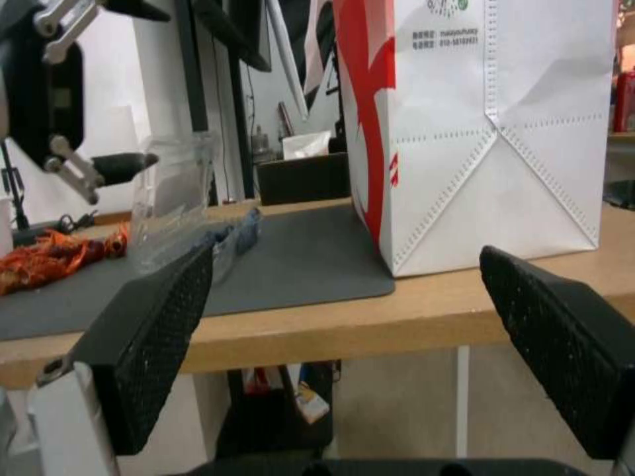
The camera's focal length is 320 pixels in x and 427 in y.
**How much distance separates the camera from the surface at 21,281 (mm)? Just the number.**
426

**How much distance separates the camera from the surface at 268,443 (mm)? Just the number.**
1120

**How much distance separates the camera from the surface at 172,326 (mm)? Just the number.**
87

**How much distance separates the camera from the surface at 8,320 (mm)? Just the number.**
353

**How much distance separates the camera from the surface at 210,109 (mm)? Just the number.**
1152

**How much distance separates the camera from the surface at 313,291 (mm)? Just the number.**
305

